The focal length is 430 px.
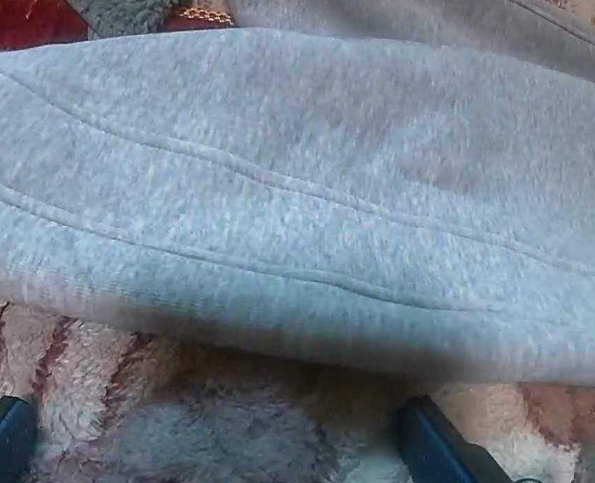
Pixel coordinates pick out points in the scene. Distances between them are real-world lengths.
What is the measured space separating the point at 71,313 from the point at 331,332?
7.0cm

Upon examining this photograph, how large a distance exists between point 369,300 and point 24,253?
9.5cm

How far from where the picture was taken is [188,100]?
14.6 cm

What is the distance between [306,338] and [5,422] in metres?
0.079

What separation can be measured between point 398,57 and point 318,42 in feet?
0.124

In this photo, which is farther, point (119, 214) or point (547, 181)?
point (547, 181)

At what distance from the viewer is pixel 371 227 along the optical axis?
0.465ft

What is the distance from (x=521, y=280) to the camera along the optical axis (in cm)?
13.7

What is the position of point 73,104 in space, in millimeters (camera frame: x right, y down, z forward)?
(-75, -50, 129)

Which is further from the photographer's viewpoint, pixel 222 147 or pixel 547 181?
pixel 547 181

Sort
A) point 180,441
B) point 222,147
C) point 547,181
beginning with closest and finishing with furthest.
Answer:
point 180,441 < point 222,147 < point 547,181

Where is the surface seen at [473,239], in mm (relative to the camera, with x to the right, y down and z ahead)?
(65, -2, 149)

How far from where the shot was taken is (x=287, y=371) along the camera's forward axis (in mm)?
108

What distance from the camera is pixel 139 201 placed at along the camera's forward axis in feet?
0.402

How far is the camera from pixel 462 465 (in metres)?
0.077

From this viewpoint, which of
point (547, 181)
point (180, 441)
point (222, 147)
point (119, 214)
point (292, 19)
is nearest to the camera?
point (180, 441)

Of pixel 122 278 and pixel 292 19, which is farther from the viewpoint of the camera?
pixel 292 19

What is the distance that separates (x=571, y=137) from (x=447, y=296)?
0.456 ft

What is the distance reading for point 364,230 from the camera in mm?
140

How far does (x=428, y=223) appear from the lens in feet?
0.493

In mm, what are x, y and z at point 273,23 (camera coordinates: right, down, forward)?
(-10, -141, 251)

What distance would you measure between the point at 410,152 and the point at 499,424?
108 millimetres

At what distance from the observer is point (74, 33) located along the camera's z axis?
0.275 m
